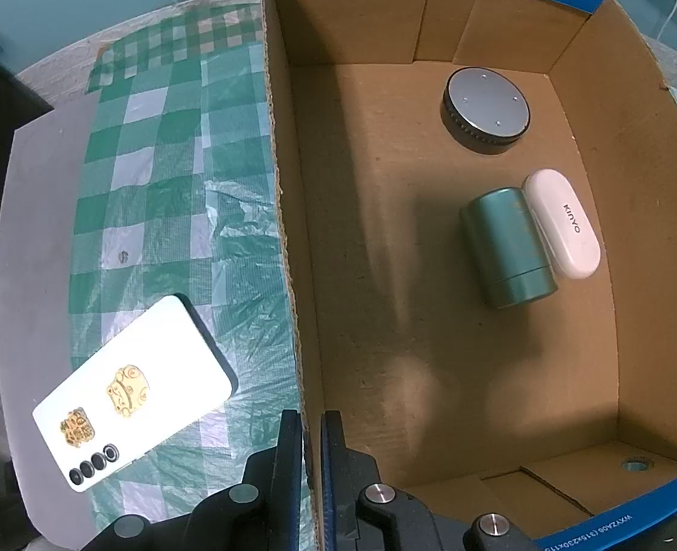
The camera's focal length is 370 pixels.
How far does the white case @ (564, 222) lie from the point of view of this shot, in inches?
about 7.9 inches
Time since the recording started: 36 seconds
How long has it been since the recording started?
36 seconds.
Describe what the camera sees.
An open cardboard box holds a green cylinder, a pale rounded case and a round silver and black object. To its left, a white phone with gold decorations lies on a green and white checked covering. Black gripper jaws show at the bottom of the view.
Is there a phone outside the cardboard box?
Yes, on the left.
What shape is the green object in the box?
A cylinder.
